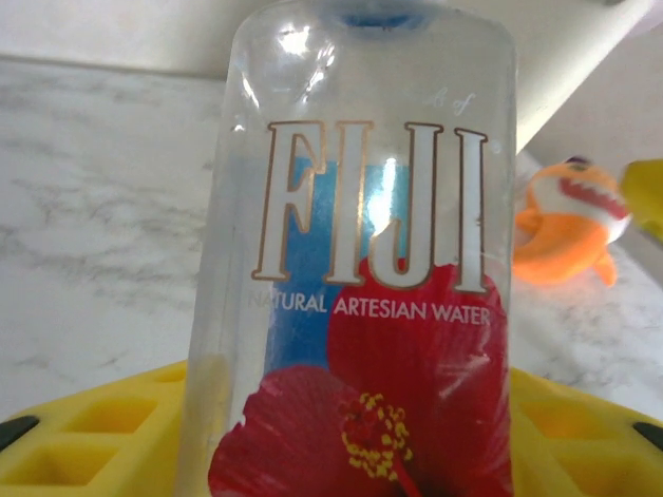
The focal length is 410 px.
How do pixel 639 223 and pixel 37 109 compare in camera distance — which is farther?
pixel 37 109

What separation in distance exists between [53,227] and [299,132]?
12.61 inches

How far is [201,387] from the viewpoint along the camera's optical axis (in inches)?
2.60

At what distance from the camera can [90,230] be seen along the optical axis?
1.045 feet

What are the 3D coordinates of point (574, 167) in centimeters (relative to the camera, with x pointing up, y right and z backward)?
(10.0, 29.8, -50.5)

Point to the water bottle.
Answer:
(361, 271)

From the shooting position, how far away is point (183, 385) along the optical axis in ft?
0.249

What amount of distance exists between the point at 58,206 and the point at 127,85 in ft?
0.649

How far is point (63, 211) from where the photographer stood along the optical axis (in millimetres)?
322

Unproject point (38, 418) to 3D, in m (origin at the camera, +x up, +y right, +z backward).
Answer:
(-0.027, -0.047, -0.065)

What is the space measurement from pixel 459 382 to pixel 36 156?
0.409 m

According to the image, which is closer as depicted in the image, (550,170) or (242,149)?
(242,149)

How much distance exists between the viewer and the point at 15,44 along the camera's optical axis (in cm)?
41.8

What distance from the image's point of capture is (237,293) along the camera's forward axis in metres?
0.064

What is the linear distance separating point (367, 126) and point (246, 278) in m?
0.030

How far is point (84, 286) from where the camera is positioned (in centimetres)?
28.7

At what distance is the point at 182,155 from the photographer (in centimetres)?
41.0

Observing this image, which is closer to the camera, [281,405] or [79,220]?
[281,405]
